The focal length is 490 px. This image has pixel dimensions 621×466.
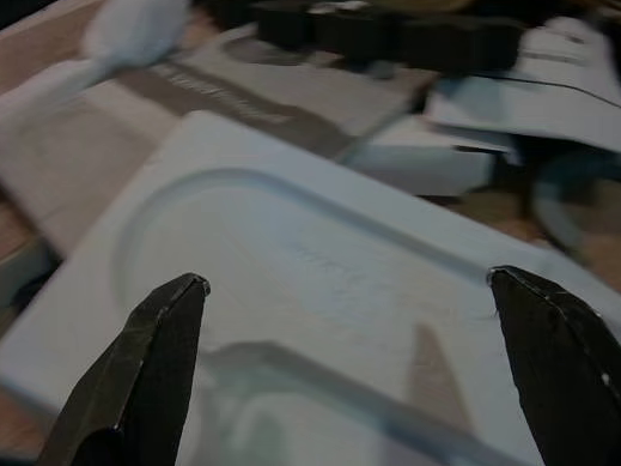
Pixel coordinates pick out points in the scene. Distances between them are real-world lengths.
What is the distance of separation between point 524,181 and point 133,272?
0.168m

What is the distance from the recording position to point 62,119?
9.39 inches

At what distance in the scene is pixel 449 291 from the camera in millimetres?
148

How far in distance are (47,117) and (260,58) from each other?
113mm

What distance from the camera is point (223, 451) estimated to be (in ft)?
0.410

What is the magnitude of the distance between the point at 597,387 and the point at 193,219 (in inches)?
4.84

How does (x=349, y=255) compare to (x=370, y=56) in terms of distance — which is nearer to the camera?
(x=349, y=255)

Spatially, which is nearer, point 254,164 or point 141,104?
point 254,164

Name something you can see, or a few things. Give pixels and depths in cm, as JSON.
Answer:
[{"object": "tray", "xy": [309, 284], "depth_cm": 14.6}]

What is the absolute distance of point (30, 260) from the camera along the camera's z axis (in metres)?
0.197

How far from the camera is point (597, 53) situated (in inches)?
8.65

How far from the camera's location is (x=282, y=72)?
0.812 ft

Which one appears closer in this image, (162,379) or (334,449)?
(162,379)

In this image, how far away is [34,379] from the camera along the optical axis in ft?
0.415

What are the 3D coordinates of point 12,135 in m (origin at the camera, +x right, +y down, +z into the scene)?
(-0.147, -0.048, 0.235)

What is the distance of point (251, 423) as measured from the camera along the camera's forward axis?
12.8 centimetres

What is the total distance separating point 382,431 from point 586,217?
5.35 inches

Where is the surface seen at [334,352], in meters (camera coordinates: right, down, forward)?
(0.007, 0.032, 0.135)
